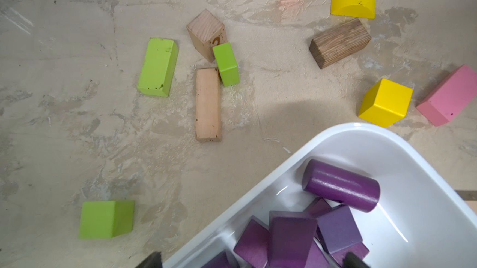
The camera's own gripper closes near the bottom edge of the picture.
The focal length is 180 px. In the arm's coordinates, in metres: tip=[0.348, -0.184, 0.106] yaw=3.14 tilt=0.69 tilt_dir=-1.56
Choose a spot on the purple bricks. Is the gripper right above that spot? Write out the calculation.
Purple bricks: pixel (291, 238)
Where the gripper would land: (254, 237)
Gap right in the image ≈ 0.027 m
Gap up in the image ≈ 0.003 m
Image right, in the arm's axes = (cos(yaw), sin(yaw)) = (cos(3.14), sin(3.14)) = (-1.000, 0.002)
Image up, in the arm's axes = (-sin(yaw), cos(yaw)) = (-0.002, -1.000)
Move = gap right * image right + gap up * image up = 0.027 * (-1.000, 0.002) + 0.003 * (-0.002, -1.000) = (-0.027, -0.003) m
New position = tip + move = (0.348, -0.184) + (-0.027, -0.003) = (0.321, -0.187) m
Length of the move = sqrt((-0.027)^2 + (-0.003)^2) = 0.027 m
Lined up (within 0.02 m)? 0.027 >= 0.02, so no
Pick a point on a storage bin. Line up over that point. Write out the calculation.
Storage bin: pixel (425, 225)
Where the gripper would land: (254, 237)
Gap right in the image ≈ 0.139 m
Gap up in the image ≈ 0.009 m
Image right, in the arm's axes = (cos(yaw), sin(yaw)) = (cos(3.14), sin(3.14)) = (-1.000, 0.002)
Image up, in the arm's axes = (-sin(yaw), cos(yaw)) = (-0.002, -1.000)
Move = gap right * image right + gap up * image up = 0.139 * (-1.000, 0.002) + 0.009 * (-0.002, -1.000) = (-0.139, -0.009) m
New position = tip + move = (0.348, -0.184) + (-0.139, -0.009) = (0.209, -0.193) m
Length of the move = sqrt((-0.139)^2 + (-0.009)^2) = 0.139 m
Lined up already (within 0.02 m)? 0.139 >= 0.02, so no
